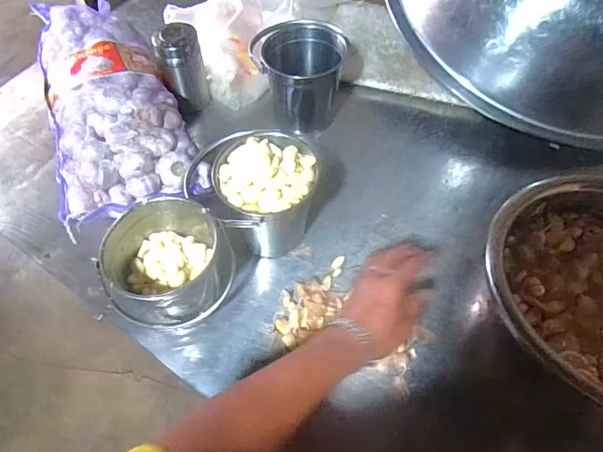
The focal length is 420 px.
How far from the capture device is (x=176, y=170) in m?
0.598

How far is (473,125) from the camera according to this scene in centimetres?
78.4

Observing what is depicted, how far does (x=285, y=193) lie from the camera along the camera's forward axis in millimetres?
524

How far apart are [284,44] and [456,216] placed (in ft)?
1.227

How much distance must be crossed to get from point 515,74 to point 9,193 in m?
0.843

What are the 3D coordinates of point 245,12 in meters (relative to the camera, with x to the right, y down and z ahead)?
(-0.110, -0.408, 0.803)

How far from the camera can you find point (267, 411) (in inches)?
13.64

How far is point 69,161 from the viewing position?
58.0 cm

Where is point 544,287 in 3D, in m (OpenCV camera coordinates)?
(0.288, 0.074, 0.540)

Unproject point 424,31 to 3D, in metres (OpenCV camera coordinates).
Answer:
(0.200, -0.322, 0.724)

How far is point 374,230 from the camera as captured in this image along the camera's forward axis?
2.142 feet

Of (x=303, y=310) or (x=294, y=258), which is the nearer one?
(x=303, y=310)

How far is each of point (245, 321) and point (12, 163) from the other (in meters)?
0.503

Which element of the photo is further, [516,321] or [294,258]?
[294,258]

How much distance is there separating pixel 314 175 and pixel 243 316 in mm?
214

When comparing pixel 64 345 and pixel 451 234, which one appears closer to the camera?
pixel 451 234

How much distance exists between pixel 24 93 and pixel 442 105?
2.722ft

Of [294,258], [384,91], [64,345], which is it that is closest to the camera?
[294,258]

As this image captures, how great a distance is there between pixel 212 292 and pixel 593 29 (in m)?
0.614

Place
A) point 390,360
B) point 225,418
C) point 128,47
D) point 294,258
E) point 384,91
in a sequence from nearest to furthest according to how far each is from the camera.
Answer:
point 225,418 → point 390,360 → point 294,258 → point 128,47 → point 384,91

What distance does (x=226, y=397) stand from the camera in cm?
34.4

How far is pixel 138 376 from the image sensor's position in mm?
1294

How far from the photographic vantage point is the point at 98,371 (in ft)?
4.273
